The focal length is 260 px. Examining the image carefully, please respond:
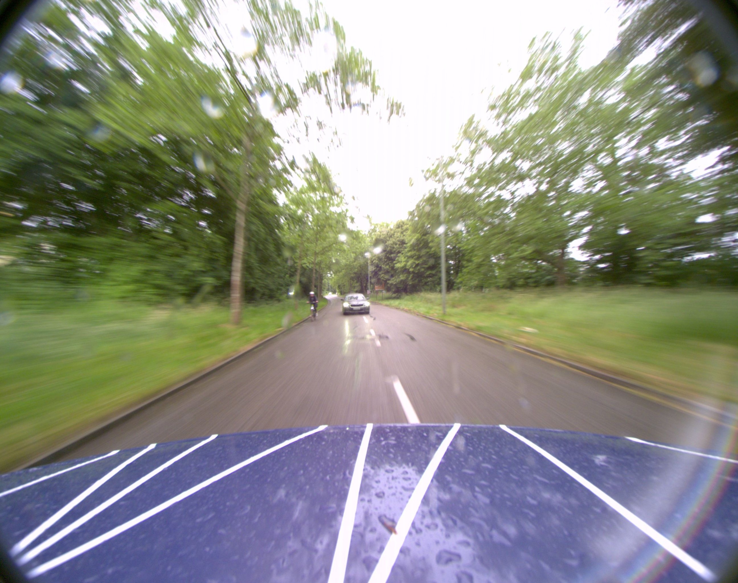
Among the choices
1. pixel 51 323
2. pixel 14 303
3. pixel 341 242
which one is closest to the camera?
pixel 51 323

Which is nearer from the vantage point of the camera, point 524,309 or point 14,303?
point 14,303

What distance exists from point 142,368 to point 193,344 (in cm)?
196

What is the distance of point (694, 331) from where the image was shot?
18.8 feet

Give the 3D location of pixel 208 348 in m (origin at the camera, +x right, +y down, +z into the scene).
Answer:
(-4.44, 1.49, 7.09)

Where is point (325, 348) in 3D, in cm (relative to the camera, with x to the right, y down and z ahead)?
(-139, 165, 795)

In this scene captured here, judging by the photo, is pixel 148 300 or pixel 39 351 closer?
pixel 39 351

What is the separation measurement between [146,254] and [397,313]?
1498 centimetres

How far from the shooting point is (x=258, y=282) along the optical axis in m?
19.8

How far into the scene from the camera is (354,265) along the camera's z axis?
2392 inches

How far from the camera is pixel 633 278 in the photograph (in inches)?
777

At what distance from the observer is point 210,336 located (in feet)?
27.1

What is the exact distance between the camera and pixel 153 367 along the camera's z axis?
5382 mm

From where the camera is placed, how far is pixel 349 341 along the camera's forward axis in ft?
29.2

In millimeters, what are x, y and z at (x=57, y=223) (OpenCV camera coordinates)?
(-15714, -3556, 12993)

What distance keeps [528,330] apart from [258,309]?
1677cm

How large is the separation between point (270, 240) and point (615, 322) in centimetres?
2454

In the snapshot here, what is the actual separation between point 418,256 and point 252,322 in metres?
22.6

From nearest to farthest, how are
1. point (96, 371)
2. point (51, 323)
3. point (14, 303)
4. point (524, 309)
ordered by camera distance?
point (96, 371), point (51, 323), point (14, 303), point (524, 309)

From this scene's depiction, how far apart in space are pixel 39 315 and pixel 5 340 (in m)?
2.95

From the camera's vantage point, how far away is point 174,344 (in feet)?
24.0

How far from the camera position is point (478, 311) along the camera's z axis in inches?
577

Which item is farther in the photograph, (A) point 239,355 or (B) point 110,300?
(B) point 110,300
